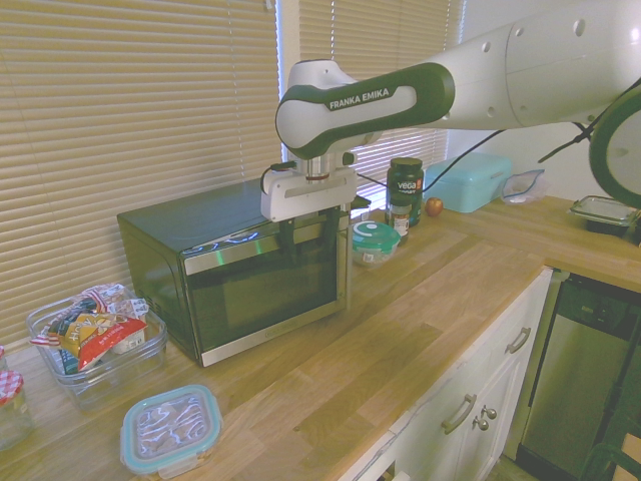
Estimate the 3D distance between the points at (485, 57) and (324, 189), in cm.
37.1
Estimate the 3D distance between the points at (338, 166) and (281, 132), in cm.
17.4
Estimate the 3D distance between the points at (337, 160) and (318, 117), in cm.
18.8
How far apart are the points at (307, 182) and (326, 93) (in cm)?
21.9
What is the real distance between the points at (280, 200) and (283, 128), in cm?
15.9
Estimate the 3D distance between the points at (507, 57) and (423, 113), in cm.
9.2
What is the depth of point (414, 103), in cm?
43.3
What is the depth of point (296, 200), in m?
0.697
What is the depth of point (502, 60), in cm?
39.4
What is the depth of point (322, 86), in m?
0.546
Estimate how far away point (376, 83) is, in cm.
45.2
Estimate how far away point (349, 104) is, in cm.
47.8
